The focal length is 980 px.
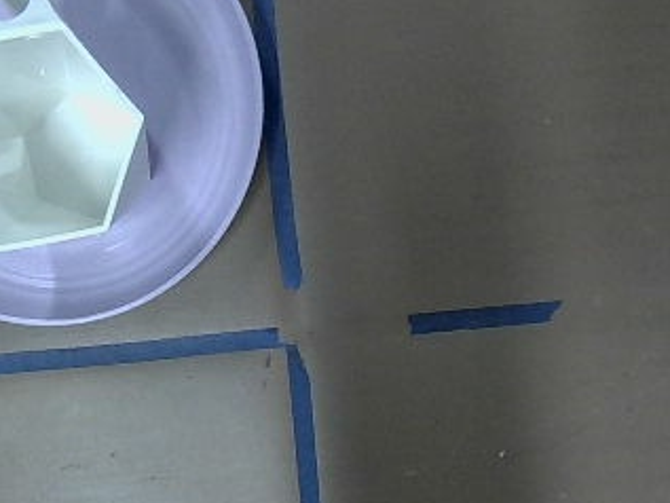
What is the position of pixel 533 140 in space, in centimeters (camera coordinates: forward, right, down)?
(48.0, 9.4, -5.2)

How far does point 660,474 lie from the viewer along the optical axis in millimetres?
488

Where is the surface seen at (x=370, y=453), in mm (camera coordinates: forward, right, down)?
(482, 18, 100)

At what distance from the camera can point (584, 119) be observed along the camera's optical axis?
1.576 feet

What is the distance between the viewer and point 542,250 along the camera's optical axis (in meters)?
0.482

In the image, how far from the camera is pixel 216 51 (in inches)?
18.18

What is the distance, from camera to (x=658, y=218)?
0.484 m

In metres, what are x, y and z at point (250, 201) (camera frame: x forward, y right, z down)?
(0.474, -0.041, -0.024)

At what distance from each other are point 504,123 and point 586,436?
0.158 metres

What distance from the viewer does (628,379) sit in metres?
0.486

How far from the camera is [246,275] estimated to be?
1.561 ft

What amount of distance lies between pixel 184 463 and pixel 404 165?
182 mm

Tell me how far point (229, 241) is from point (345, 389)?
92 millimetres

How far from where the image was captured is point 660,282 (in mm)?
485

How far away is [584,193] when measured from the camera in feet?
1.580

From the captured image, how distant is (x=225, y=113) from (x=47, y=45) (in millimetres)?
101

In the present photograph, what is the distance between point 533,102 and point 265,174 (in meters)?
0.132

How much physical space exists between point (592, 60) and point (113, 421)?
0.949ft
